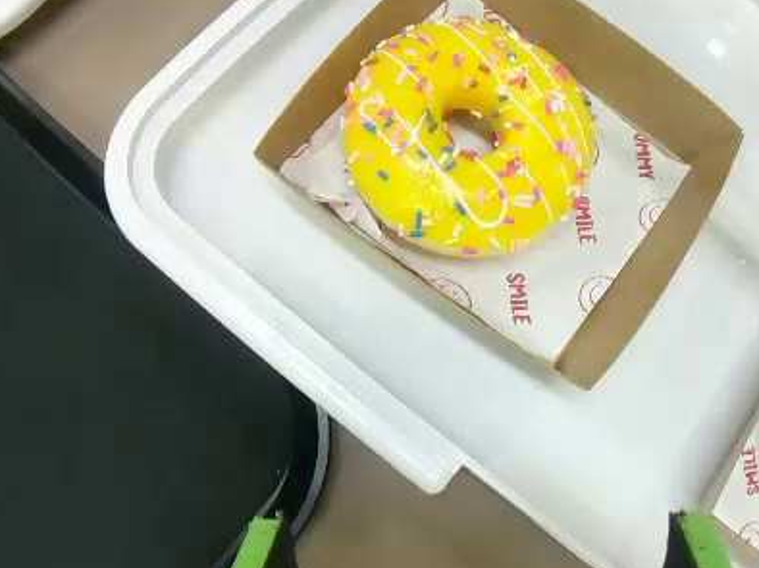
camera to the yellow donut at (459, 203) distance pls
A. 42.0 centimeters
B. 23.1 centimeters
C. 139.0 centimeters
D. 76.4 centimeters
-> B
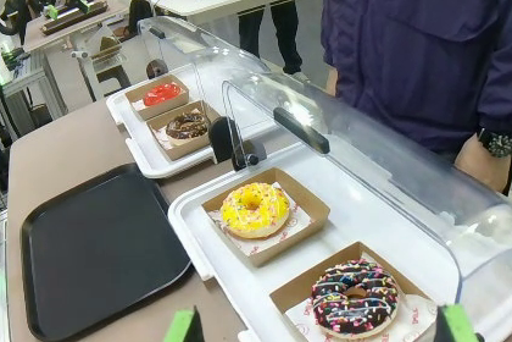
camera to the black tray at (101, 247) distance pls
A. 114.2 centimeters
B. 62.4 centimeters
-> B
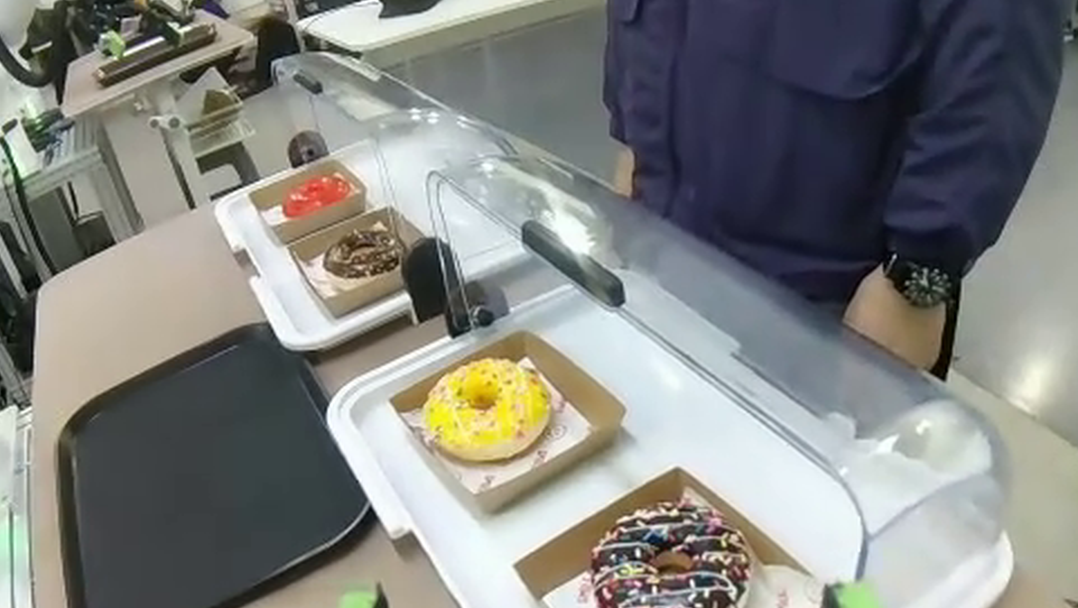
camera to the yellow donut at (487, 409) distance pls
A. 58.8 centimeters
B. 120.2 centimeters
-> A
